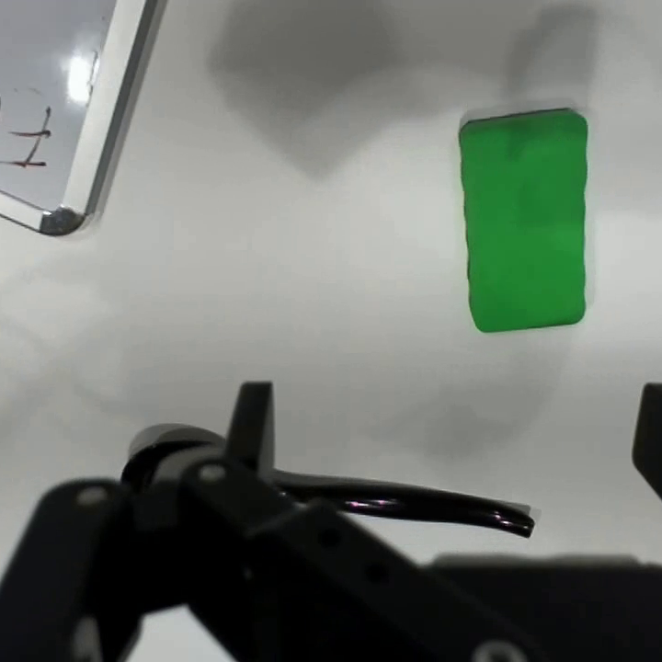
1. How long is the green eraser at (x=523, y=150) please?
10 cm or so.
